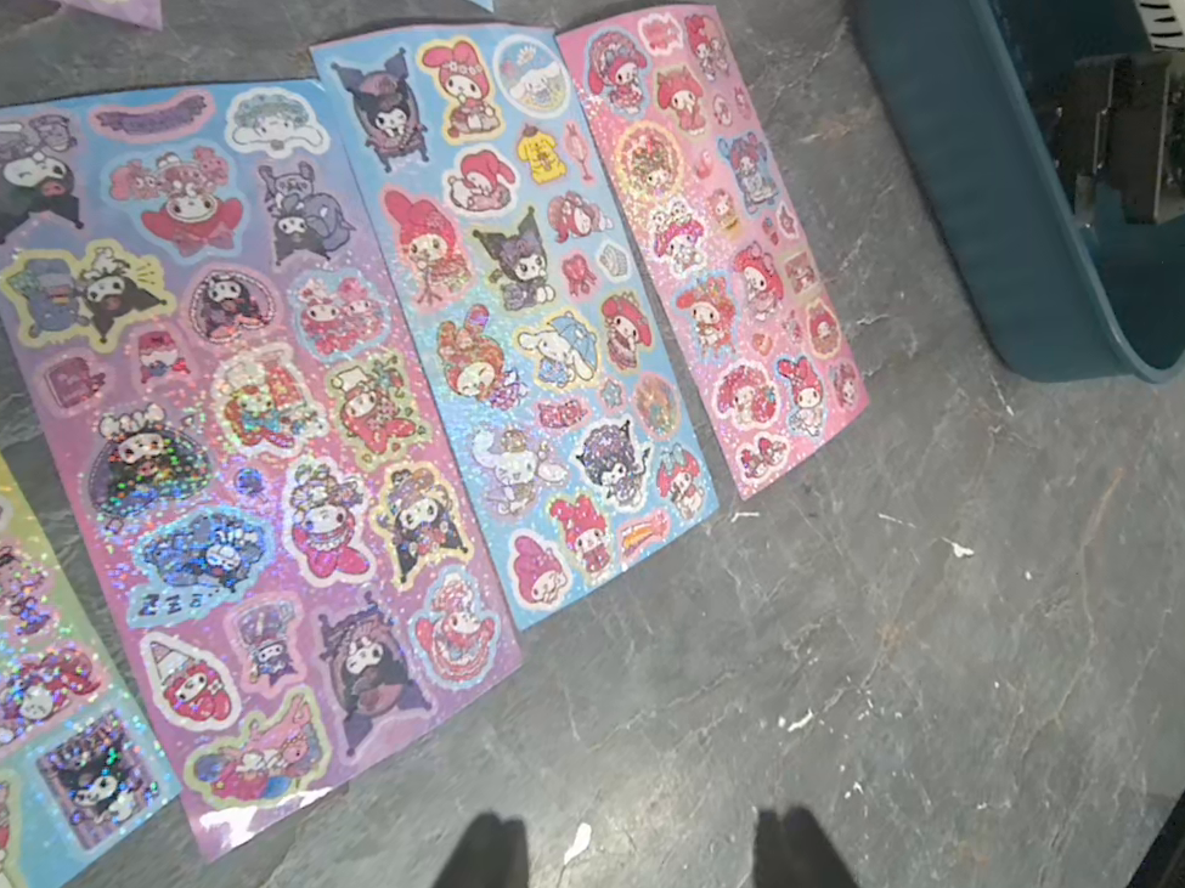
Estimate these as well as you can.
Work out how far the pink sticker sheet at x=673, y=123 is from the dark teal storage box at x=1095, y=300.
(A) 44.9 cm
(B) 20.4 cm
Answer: B
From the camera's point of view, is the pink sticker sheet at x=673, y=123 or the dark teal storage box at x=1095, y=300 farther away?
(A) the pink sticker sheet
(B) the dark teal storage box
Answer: B
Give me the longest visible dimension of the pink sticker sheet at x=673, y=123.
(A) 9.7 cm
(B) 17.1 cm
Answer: B
